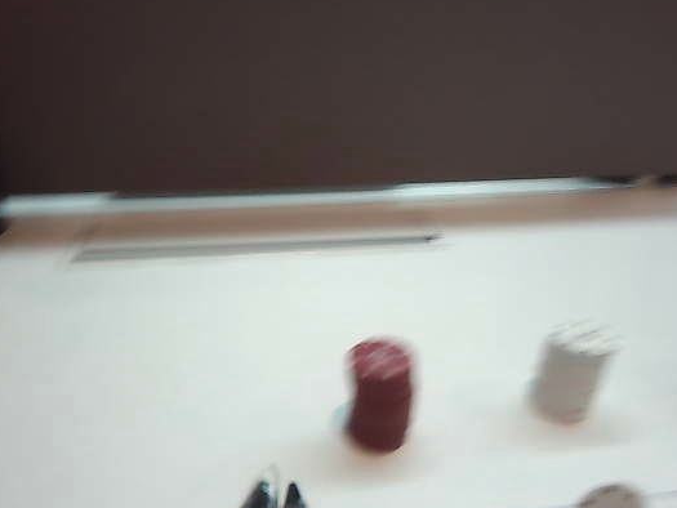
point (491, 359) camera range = 432 millimeters
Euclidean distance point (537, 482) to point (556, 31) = 532 millimeters
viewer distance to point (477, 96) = 694 millimeters
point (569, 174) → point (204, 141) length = 457 millimeters
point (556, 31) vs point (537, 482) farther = point (556, 31)
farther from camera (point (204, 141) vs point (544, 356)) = point (204, 141)
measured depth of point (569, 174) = 758 millimeters
